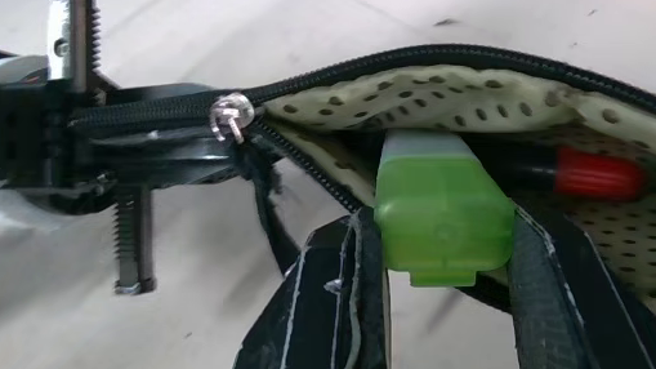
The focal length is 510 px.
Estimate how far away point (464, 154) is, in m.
0.106
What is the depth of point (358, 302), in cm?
6.8
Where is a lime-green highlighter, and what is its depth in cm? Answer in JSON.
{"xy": [443, 214], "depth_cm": 9.0}
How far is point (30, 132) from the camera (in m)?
0.163
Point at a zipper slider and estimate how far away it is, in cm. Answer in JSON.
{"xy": [235, 111], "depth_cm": 12.4}
